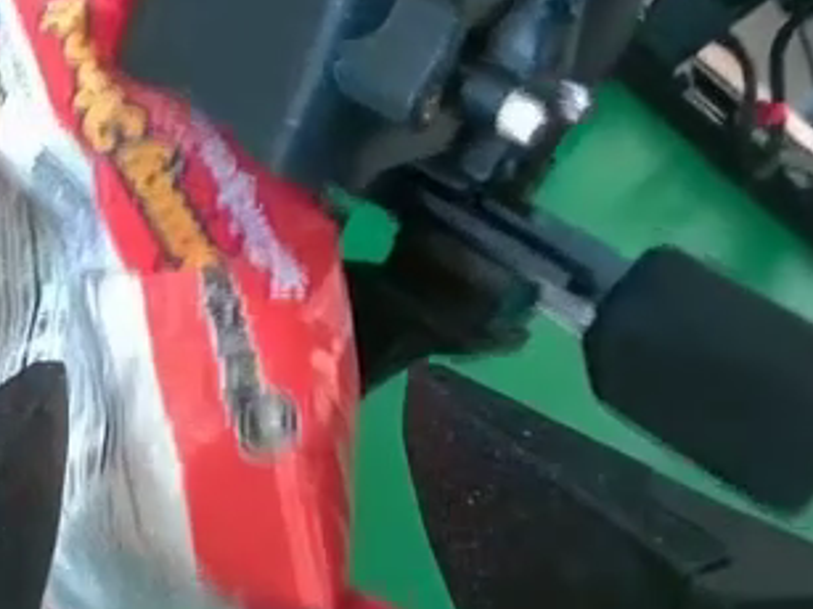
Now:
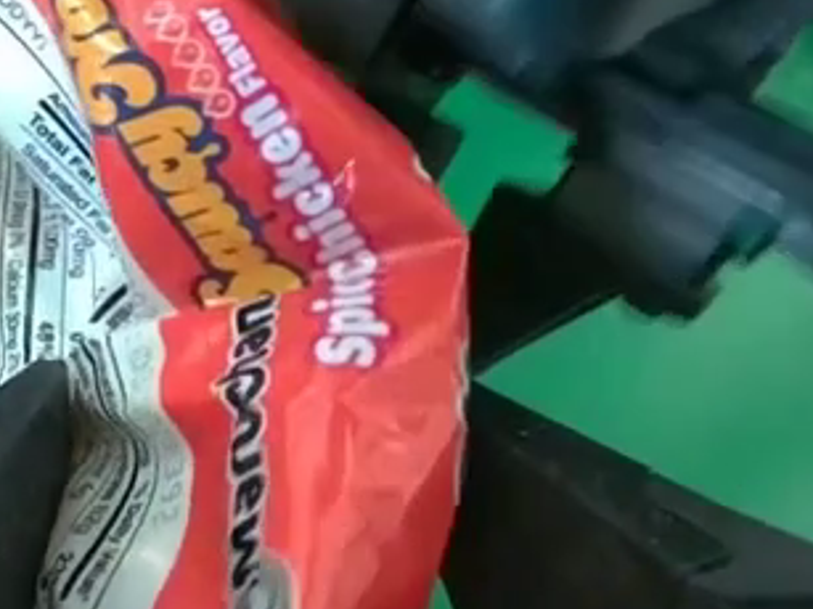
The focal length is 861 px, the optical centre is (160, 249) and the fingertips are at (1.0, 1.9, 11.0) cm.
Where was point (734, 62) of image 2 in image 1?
[477, 183]
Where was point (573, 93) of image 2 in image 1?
[381, 204]
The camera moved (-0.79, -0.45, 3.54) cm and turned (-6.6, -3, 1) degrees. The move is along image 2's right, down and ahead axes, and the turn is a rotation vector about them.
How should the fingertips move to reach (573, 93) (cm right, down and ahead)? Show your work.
Same point in image 1: (381, 204)
Lens distortion: small
Without the rotation = (381, 204) rotated by (6.6, 3, -1) degrees = (431, 98)
Shift in x = 431 - 573 = -142 px
Pixels from centre = 431 - 160 = 271 px
Depth = (focal length × move right - pixels from centre × move ahead) / shift = (861 × (-0.79) - 271 × 3.54) / (-142) = (-680.19 - 959.34) / (-142) = -1639.53 / (-142) = 11.5 cm
Right of the camera = (x - centre x) × depth / focal length = (573 - 160) × 11.5 / 861 = 5.5 cm
Down from the camera = (y - centre y) × depth / focal length = (93 - 249) × 11.5 / 861 = -2.1 cm
Offset = (right, down, depth) - fingertips = (5.5, -2.1, 11.5) - (1.0, 1.9, 11.0) = (4.5, -4.0, 0.5) cm
Between the fingers? no
